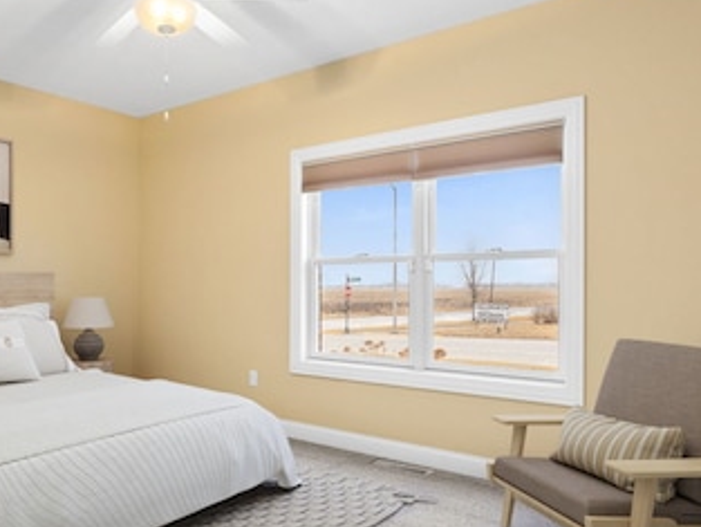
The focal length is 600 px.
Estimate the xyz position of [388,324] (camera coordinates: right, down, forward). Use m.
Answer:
(0.22, 0.41, 4.14)

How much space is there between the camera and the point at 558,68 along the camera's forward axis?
11.2 feet

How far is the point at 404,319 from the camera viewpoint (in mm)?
4073

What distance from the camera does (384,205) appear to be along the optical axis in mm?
4152

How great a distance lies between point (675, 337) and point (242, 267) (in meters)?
2.74

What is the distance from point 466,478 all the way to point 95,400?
213 cm

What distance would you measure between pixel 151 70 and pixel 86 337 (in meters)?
1.98

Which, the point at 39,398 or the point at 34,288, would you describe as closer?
the point at 39,398

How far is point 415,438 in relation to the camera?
12.5ft

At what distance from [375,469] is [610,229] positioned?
186cm

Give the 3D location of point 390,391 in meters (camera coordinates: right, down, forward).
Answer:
(0.22, 0.82, 3.93)

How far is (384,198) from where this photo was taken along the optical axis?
4.15m

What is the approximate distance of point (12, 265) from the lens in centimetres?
409

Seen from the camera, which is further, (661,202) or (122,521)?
(661,202)

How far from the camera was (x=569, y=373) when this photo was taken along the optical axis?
3368 millimetres

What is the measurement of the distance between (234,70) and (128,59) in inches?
28.5

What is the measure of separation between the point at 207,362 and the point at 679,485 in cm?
323

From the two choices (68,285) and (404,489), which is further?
(68,285)

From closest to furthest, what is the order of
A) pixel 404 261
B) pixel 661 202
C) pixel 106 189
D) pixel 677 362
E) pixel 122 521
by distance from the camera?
pixel 122 521 → pixel 677 362 → pixel 661 202 → pixel 404 261 → pixel 106 189

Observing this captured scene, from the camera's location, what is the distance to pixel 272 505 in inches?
116

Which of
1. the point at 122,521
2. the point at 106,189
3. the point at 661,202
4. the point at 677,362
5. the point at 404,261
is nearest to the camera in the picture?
the point at 122,521

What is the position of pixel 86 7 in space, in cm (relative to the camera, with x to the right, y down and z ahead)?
(-144, -138, 308)

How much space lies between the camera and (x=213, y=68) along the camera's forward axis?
13.4 feet
